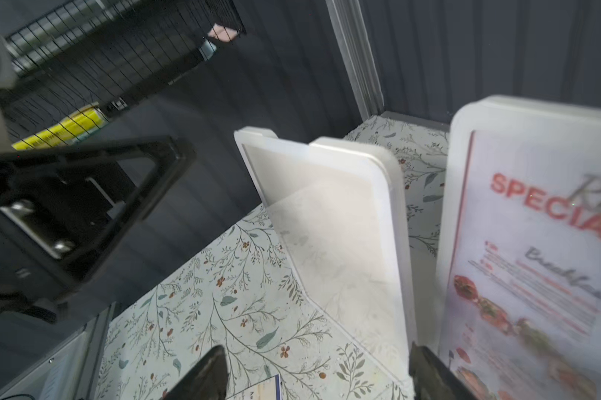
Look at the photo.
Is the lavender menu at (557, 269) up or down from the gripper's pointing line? up
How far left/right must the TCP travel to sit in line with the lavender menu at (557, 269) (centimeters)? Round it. right by 9
